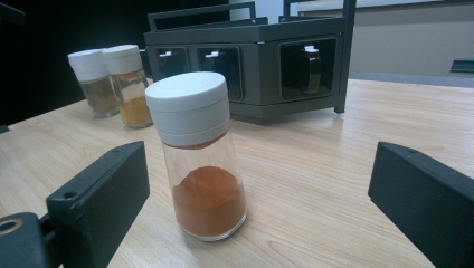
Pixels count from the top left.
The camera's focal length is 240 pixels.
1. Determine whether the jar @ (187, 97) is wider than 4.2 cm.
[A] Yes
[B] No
A
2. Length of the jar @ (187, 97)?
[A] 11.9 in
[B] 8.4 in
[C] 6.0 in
C
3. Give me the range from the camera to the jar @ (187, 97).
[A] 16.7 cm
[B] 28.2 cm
A
